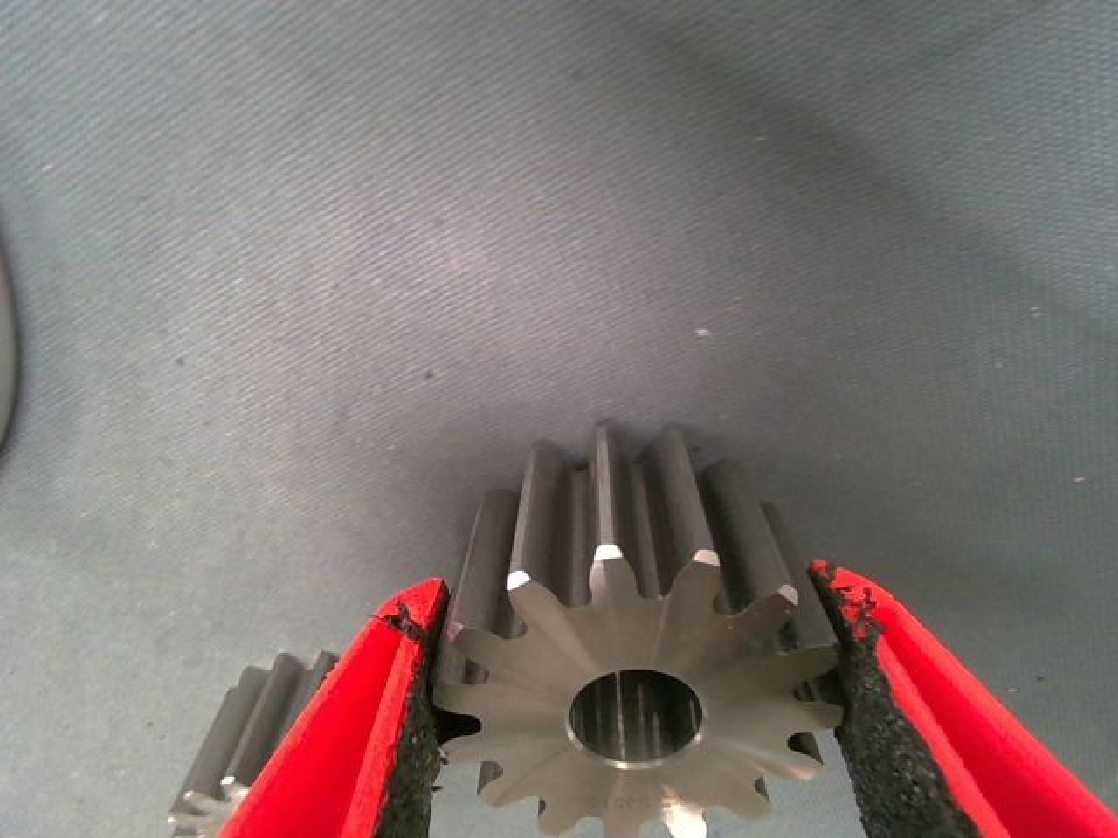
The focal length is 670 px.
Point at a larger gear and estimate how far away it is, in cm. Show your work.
Position in the image: (634, 659)
Opposite edges: (446, 631), (832, 631)
Size in pixels = 832 - 446 = 386 px
True size ≈ 4.3 cm
Distance = focal length * true size / size in pixels = 670 * 4.3 / 386 = 7.5 cm
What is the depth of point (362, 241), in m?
0.083
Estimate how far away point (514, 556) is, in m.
0.075
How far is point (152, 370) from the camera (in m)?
0.093
